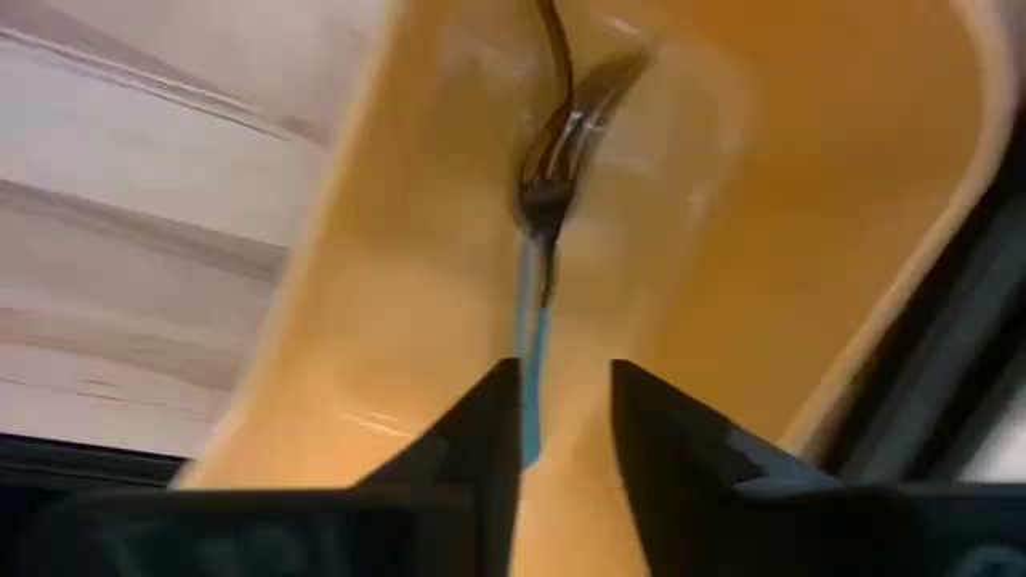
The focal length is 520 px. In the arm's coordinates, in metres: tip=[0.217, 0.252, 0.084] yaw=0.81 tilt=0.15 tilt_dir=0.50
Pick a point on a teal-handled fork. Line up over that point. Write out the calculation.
Teal-handled fork: at (536, 257)
Spot straight below the gripper: (516, 243)
Error right in the image ≈ 0.007 m
Error up in the image ≈ -0.006 m
Image right, in the arm's axes = (cos(yaw), sin(yaw)) = (cos(0.81), sin(0.81)) = (0.689, 0.724)
Image up, in the arm's axes = (-sin(yaw), cos(yaw)) = (-0.724, 0.689)
Move = error right × image right + error up × image up = 0.007 × (0.689, 0.724) + (-0.006) × (-0.724, 0.689) = (0.009, 0.001) m
New position = tip + move = (0.217, 0.252) + (0.009, 0.001) = (0.226, 0.253) m
Distance to move = √(0.009² + 0.001²) = 0.009 m
Lined up to begin with (within 0.02 m)? 0.009 < 0.02, so yes
